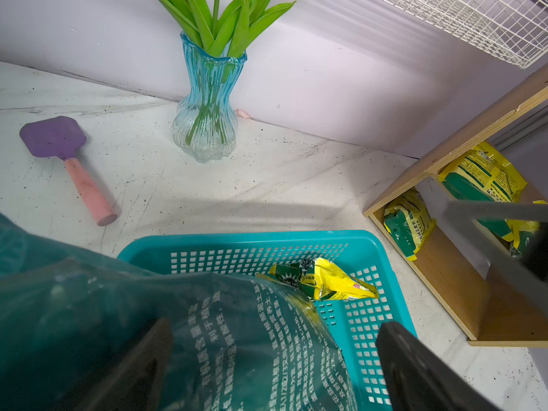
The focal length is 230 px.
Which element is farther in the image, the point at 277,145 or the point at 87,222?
the point at 277,145

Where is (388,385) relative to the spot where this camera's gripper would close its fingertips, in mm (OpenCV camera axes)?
(44, 19, -3)

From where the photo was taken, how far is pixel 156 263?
0.877ft

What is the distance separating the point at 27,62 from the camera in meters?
0.407

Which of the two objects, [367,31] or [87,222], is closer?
[87,222]

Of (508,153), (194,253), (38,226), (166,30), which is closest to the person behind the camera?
(194,253)

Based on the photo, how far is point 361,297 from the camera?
320mm

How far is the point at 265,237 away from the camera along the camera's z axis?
0.295 meters

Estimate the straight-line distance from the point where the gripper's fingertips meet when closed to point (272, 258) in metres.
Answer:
0.234

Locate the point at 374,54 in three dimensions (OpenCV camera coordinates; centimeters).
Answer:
(18.2, -25.5, 40.8)

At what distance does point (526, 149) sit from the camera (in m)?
0.605

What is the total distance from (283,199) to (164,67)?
316mm

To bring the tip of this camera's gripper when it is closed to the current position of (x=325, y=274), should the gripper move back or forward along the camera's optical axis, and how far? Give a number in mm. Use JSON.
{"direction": "forward", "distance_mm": 219}

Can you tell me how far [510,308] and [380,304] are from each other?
1.098ft

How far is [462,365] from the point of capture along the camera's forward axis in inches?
17.07

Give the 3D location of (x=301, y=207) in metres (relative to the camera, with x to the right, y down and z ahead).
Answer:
(0.056, 0.003, 0.469)

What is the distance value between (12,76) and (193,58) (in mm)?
356

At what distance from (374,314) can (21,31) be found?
0.687 m

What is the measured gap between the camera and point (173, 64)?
416 mm

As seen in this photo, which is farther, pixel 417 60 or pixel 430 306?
pixel 430 306

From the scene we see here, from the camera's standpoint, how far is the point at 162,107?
1.510 feet

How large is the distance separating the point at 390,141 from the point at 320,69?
0.300 metres

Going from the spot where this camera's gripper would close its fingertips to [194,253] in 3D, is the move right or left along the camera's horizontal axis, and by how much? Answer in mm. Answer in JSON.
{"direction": "left", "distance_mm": 96}

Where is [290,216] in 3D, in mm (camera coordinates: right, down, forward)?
(33, 19, 451)

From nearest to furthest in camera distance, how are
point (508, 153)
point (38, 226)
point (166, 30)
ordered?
point (38, 226) → point (166, 30) → point (508, 153)

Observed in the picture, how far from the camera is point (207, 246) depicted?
272 millimetres

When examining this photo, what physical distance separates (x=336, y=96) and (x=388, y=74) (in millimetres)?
102
